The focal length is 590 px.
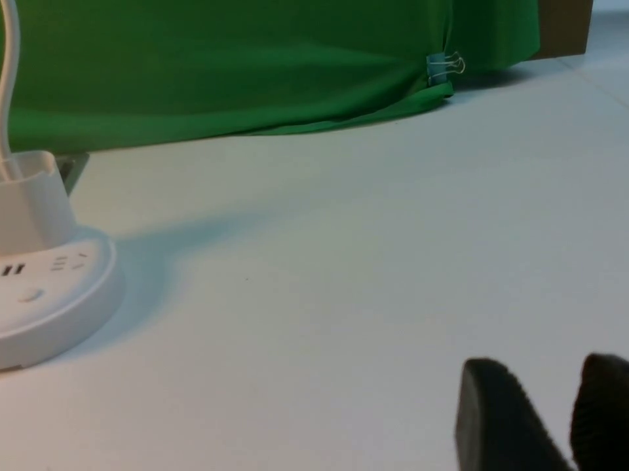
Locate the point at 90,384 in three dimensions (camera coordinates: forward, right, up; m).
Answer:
(0.350, -0.131, -0.088)

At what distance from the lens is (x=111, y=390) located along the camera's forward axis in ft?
1.129

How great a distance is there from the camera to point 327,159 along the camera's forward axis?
1.937 ft

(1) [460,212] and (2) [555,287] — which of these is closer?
(2) [555,287]

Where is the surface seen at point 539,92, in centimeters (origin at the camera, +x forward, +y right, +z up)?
(68.6, 25.9, 16.5)

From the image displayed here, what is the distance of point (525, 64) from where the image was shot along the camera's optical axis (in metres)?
0.776

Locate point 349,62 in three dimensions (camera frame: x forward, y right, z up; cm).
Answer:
(66.2, 3.9, 19.2)

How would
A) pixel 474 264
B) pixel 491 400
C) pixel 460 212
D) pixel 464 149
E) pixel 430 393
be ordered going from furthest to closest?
pixel 464 149 → pixel 460 212 → pixel 474 264 → pixel 430 393 → pixel 491 400

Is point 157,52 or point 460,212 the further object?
point 157,52

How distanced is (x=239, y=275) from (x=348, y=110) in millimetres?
313

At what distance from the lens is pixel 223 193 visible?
0.549 m

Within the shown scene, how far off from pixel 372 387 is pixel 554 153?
1.105 ft

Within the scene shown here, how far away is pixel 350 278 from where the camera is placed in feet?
1.364

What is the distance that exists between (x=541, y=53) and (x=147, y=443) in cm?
70.0

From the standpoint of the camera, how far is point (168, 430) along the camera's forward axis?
1.030ft

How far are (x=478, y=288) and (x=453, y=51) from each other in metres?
0.370

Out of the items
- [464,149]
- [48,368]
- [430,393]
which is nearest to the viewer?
[430,393]

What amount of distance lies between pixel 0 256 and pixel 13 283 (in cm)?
4.2

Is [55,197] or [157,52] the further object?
[157,52]

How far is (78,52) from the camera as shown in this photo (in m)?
0.625

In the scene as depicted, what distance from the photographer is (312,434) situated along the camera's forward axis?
0.990 feet

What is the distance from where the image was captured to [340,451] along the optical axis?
0.955ft

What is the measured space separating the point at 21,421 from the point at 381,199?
31.3 centimetres
